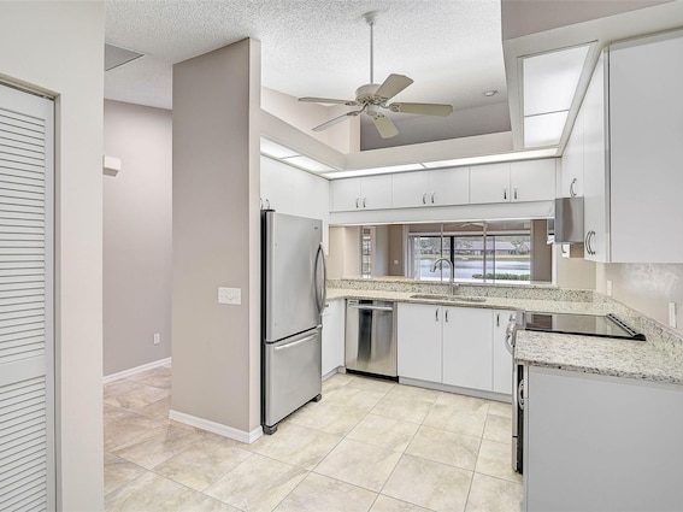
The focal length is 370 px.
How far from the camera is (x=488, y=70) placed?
3.37 metres

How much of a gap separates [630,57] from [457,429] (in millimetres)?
2572

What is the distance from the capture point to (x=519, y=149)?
3345mm

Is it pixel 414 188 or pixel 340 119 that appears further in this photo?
pixel 414 188

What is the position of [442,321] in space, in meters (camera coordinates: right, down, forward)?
(0.99, 0.63, 3.64)

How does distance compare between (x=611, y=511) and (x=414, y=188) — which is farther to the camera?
(x=414, y=188)

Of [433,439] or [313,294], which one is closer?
[433,439]

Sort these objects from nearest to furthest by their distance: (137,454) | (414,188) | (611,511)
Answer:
1. (611,511)
2. (137,454)
3. (414,188)

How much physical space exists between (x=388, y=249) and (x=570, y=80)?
9.25 feet

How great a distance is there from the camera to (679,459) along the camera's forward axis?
1.48m

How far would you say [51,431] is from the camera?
1667 mm

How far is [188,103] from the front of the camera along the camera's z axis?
3064 millimetres

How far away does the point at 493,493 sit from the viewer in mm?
2130

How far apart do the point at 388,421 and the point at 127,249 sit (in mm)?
3307

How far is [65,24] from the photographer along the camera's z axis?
165 centimetres

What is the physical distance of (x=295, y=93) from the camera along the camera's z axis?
3878 mm

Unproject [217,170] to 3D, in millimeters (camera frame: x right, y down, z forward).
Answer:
(-948, -655, 2886)

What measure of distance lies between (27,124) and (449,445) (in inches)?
118

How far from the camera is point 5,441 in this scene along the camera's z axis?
60.0 inches

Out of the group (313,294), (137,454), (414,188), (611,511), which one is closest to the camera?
(611,511)

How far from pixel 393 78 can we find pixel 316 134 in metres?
2.03

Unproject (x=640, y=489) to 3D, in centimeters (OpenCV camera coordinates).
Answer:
(122, 96, 152)

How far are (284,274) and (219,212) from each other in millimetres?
682
